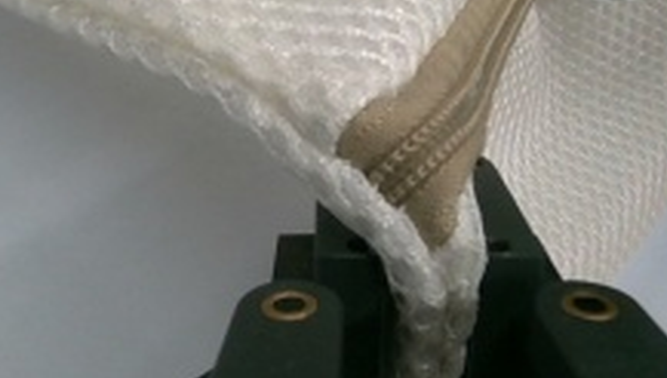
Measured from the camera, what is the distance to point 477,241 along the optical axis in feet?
0.253

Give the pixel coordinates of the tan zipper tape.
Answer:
(450, 121)

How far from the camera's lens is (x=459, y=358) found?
7.9 cm

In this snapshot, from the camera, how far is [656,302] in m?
0.158

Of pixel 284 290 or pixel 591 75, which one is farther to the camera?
pixel 591 75

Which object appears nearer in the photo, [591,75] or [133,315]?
[133,315]

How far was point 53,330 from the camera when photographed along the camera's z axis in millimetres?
104

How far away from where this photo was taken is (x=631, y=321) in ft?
0.213

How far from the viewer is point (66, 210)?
0.113m

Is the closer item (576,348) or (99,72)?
(576,348)

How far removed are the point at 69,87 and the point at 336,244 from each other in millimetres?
71

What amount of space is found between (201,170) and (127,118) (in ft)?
0.057

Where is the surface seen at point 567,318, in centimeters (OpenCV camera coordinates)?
(2.3, 1.2, 6.5)

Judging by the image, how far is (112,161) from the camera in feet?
0.394

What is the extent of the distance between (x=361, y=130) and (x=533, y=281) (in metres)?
0.026

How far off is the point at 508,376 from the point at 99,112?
8.7 centimetres

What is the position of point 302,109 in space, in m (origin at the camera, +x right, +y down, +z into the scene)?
(-0.004, -0.010, 0.079)

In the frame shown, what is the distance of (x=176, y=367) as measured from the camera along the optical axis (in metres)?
0.109
